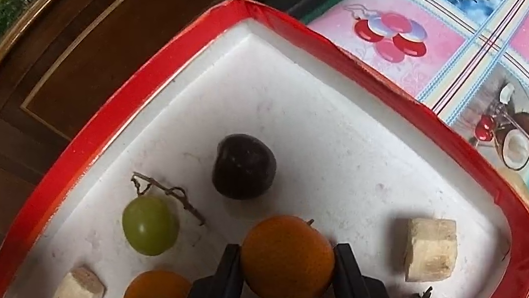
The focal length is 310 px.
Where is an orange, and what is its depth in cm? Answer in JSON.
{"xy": [287, 260], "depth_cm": 9.9}
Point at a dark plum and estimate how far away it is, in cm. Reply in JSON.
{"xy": [243, 166], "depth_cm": 12.1}
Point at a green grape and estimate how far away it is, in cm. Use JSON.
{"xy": [150, 225], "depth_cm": 12.3}
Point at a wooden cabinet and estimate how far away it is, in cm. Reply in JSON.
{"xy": [114, 12], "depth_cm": 60.1}
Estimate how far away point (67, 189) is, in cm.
14.8
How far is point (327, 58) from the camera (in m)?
0.137
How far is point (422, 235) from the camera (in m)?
0.101
